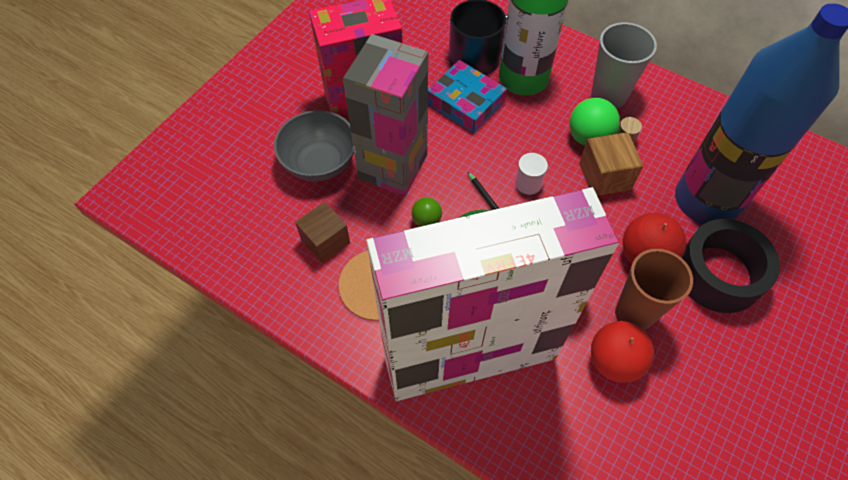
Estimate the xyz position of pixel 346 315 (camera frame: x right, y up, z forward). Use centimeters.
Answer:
(-9.4, -9.1, 78.7)

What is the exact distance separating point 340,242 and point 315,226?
4.0cm

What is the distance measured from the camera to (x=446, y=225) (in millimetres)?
522

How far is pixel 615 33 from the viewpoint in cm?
89.6

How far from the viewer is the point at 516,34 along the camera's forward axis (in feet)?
2.86

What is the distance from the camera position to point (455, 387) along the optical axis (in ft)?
2.44

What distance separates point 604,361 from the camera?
0.71 metres

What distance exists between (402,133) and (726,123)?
1.193 feet

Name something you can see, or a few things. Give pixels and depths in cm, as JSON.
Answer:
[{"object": "box", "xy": [466, 96], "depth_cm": 91.8}, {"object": "bottle", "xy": [764, 118], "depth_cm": 67.5}]

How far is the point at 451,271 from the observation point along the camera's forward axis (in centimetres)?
50.2

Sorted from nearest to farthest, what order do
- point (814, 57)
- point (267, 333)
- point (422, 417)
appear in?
point (814, 57) < point (422, 417) < point (267, 333)

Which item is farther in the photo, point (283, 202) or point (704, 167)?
point (283, 202)

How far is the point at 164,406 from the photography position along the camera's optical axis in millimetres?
1421

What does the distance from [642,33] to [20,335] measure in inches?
57.61

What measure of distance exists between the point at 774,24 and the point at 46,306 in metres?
1.61

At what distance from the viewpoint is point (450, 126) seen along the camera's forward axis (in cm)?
93.0

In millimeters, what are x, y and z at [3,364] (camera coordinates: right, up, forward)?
(-949, -281, 1467)

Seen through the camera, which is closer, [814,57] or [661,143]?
[814,57]
